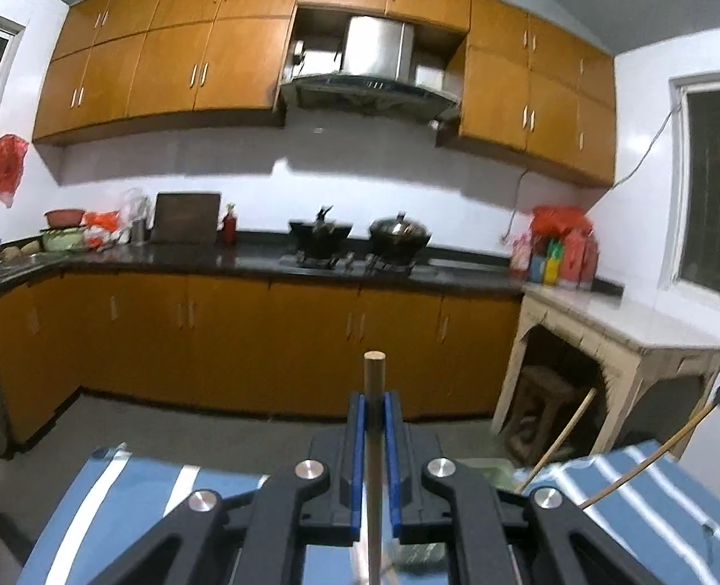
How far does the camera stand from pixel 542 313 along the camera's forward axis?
132.6 centimetres

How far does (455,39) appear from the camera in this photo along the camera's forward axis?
1.49 metres

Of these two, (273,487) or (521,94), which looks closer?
(273,487)

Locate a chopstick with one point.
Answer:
[374,491]

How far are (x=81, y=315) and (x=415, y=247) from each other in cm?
172.3

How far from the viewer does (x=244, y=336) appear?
4.735ft

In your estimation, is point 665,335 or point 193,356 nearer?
point 665,335

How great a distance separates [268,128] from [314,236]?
2.539 ft

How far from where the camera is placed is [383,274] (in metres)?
1.51

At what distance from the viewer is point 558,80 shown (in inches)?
58.45

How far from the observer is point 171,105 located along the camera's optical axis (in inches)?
52.29

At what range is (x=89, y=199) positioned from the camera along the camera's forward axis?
1666mm

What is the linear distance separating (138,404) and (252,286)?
0.95m

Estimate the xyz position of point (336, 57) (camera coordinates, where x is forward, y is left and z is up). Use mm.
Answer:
(1677, 151, 1378)

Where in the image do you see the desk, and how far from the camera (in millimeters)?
(162, 491), 386 millimeters

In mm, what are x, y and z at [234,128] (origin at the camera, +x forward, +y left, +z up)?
(1728, 720, 947)

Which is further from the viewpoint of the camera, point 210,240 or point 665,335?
point 210,240

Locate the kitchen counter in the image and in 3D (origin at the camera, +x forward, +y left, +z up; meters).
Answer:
(241, 262), at (1.447, 0.518, 0.137)

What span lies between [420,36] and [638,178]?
4.905 feet

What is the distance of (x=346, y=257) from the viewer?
5.501ft

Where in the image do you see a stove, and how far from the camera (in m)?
(359,267), 1.555 m
